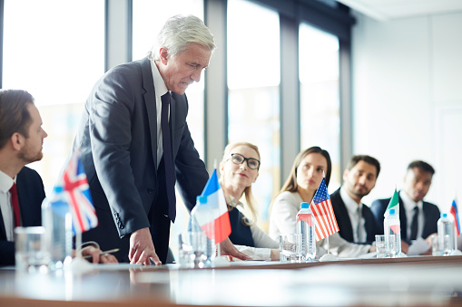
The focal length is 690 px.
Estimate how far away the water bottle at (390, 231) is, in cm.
353.7
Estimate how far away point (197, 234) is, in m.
2.408
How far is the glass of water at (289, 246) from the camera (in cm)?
278.1
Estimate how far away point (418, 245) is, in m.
4.723
